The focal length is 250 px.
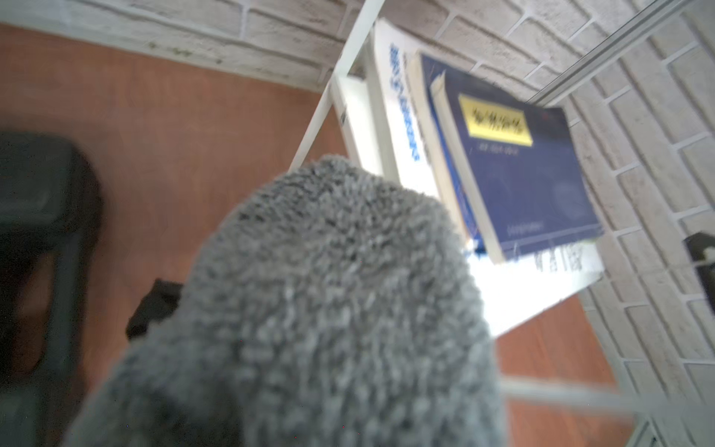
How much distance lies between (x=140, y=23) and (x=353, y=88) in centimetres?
31.4

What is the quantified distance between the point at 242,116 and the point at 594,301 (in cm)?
84.5

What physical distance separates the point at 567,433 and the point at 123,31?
88.7 cm

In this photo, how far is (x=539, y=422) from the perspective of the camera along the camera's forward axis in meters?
0.426

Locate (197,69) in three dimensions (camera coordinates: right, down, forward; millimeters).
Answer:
(-212, -205, 342)

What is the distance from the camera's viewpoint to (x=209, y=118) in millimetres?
325

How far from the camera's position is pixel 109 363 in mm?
204

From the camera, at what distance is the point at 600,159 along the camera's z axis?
22.62 inches

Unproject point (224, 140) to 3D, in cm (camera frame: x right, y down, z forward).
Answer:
(-16.6, -10.7, 32.3)

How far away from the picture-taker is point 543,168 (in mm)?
207

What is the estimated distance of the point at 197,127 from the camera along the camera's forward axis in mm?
312

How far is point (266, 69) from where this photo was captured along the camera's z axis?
15.28 inches

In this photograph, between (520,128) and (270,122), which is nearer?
(520,128)

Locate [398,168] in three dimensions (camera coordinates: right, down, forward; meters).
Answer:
(0.028, -0.035, 0.155)

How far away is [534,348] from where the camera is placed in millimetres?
481

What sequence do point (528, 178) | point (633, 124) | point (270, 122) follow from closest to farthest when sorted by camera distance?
1. point (528, 178)
2. point (270, 122)
3. point (633, 124)

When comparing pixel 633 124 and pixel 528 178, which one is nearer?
pixel 528 178

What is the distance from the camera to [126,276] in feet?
0.752

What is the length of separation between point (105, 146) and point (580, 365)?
2.861ft

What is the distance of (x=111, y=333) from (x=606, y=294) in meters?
0.888

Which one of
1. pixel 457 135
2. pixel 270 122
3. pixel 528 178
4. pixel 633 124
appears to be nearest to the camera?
pixel 457 135

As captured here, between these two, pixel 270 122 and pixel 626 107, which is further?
pixel 626 107

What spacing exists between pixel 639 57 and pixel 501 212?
2.269 ft
